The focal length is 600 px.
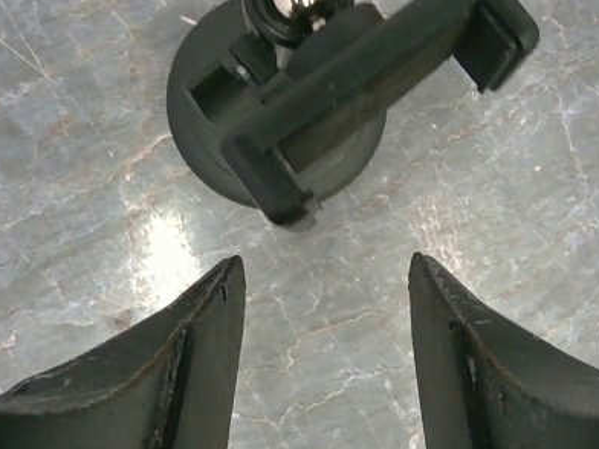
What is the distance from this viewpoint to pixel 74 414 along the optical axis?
0.195 ft

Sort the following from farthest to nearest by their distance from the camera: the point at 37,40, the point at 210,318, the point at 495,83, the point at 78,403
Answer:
the point at 37,40
the point at 495,83
the point at 210,318
the point at 78,403

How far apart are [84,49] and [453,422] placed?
27.8 centimetres

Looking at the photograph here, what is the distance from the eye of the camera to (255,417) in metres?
0.323

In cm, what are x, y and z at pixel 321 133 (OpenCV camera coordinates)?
(0.5, -2.1, 13.6)

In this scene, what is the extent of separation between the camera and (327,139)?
141 mm

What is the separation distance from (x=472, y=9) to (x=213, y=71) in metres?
0.074

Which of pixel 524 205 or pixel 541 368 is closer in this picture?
pixel 541 368

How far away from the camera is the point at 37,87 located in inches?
12.12

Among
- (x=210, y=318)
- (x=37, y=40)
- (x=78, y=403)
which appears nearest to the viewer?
(x=78, y=403)

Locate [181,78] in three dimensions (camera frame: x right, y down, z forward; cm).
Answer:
(-5.9, -7.3, 30.1)

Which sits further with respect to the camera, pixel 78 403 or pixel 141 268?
pixel 141 268

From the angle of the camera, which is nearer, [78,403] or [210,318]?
[78,403]

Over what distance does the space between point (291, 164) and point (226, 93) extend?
4.3 cm

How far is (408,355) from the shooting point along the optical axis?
1.066ft

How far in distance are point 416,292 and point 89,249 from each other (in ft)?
0.724

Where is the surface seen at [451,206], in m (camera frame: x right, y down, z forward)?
(0.083, -0.010, 0.321)

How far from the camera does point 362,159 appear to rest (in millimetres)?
307

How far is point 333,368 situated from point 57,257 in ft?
0.507

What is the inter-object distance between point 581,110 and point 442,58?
220 mm

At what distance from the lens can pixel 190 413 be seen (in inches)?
3.77

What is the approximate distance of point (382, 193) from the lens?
1.047 ft

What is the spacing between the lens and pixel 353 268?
321mm
